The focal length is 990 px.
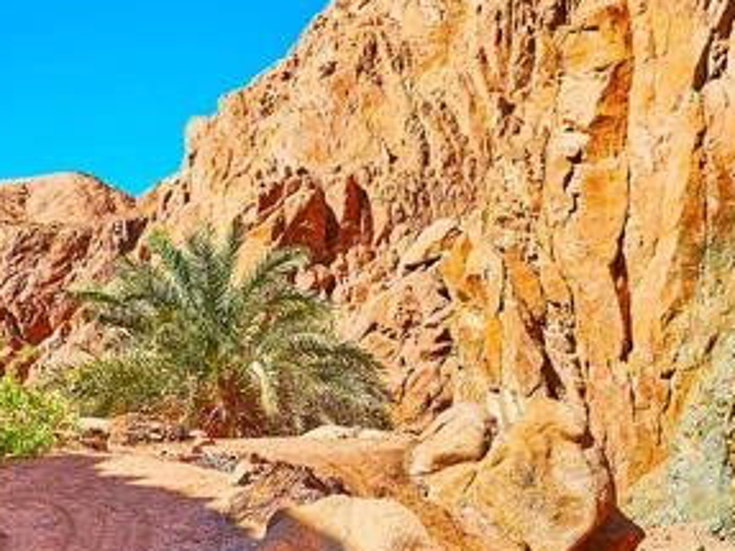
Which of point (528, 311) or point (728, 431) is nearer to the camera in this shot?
point (728, 431)

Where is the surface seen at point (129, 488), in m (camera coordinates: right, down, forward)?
(-2.03, 1.83, 8.61)

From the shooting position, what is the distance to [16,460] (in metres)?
9.99

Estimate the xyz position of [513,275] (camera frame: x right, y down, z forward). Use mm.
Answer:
(3681, 1, 24828)

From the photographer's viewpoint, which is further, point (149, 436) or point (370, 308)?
point (370, 308)

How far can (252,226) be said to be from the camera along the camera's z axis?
35766mm

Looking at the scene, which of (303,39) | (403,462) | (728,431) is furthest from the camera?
(303,39)

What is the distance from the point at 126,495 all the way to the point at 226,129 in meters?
42.4

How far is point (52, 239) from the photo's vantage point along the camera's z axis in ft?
148

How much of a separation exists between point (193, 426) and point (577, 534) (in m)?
9.40

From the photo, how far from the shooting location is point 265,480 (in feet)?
26.8

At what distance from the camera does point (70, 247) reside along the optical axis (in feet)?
148

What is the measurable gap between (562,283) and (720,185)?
4804 millimetres

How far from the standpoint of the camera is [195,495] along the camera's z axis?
8372 mm

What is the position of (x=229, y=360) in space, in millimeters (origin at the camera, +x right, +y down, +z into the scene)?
(-2373, 1473, 17384)

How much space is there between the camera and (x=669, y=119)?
2170 centimetres

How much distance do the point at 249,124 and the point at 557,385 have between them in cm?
2864

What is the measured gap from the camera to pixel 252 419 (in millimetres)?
18257

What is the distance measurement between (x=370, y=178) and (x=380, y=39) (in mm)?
8558

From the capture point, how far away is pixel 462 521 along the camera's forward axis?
905 centimetres

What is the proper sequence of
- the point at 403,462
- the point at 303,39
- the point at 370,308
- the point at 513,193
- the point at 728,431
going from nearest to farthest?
1. the point at 403,462
2. the point at 728,431
3. the point at 513,193
4. the point at 370,308
5. the point at 303,39

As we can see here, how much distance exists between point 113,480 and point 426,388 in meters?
20.6

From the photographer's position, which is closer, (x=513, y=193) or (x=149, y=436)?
(x=149, y=436)
